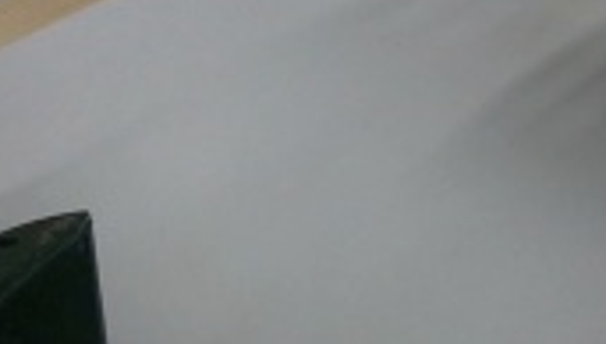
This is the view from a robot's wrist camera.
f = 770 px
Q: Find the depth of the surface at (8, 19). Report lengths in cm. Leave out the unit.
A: 47.0
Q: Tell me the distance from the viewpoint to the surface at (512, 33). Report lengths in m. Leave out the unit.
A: 0.347
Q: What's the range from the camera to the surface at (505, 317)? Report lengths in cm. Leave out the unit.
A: 23.8
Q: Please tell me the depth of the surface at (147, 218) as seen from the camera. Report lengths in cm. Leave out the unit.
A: 29.7
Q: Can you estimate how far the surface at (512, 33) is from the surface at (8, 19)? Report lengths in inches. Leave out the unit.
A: 11.6
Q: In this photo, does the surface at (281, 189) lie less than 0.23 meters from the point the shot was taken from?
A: no
